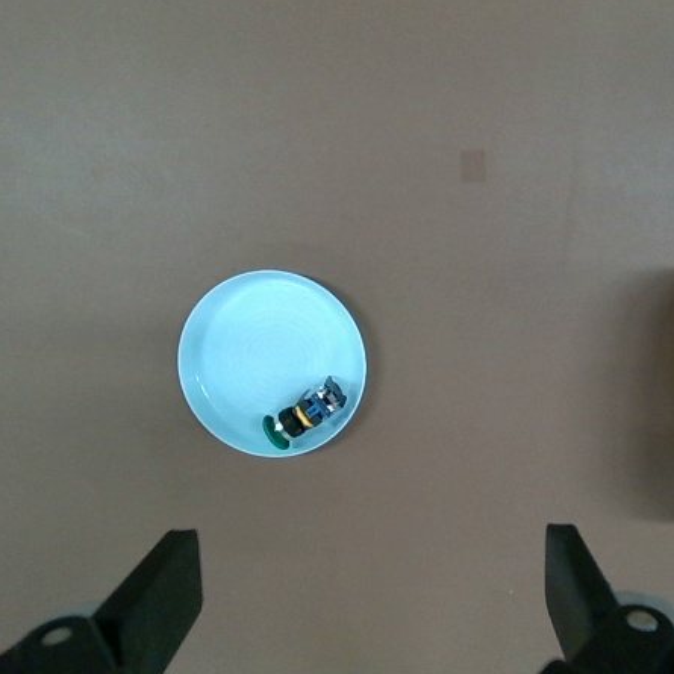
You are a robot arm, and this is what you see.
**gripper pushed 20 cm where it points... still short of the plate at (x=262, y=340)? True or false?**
True.

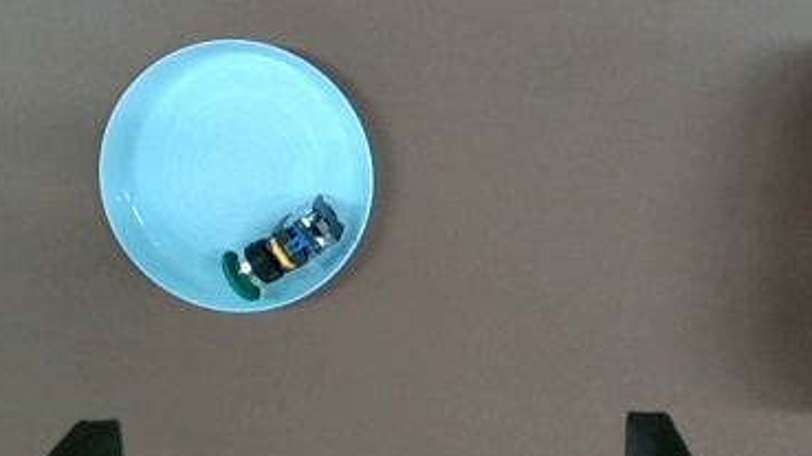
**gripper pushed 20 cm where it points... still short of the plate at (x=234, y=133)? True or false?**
True.

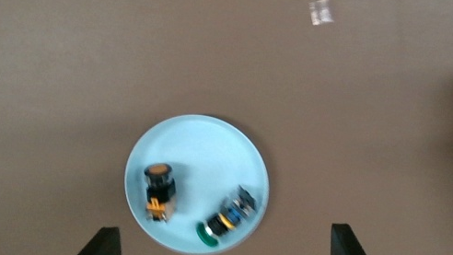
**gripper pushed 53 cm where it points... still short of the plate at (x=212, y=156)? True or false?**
False.

